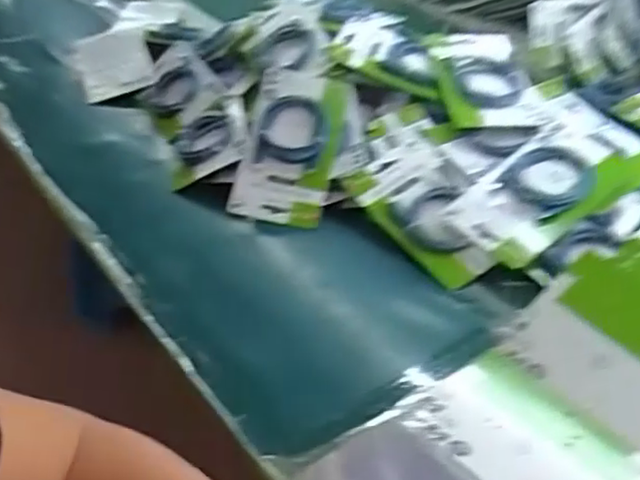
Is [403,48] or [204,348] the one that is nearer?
[204,348]

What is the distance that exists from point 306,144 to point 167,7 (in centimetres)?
59.9

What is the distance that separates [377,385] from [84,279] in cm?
180.2

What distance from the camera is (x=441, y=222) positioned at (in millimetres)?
693

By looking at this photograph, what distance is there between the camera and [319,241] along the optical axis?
2.385 feet

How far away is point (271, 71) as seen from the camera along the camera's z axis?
0.804m

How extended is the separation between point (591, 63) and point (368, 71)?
44.7 cm

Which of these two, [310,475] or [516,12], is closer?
[310,475]

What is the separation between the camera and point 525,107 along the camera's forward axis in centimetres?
79.1

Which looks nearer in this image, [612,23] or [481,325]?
[481,325]

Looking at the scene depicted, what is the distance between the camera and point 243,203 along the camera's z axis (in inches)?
29.21

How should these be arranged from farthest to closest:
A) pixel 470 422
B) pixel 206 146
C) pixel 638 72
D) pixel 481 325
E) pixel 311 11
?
pixel 638 72
pixel 311 11
pixel 206 146
pixel 481 325
pixel 470 422

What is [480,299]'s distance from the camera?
2.126 feet

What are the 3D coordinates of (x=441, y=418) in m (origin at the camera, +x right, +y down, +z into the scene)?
(0.096, 0.143, 0.521)

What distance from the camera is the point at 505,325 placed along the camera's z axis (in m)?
0.605

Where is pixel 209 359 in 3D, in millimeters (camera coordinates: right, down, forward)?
(-96, 104, 555)

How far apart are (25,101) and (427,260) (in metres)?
0.654

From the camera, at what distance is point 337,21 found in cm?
89.6

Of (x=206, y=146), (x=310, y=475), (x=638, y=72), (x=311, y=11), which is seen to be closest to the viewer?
(x=310, y=475)

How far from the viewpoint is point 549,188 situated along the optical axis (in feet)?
2.268

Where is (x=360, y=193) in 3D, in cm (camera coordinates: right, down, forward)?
(4.2, -4.8, 73.2)

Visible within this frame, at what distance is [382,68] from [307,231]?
9.10 inches

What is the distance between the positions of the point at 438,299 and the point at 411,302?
0.086 feet
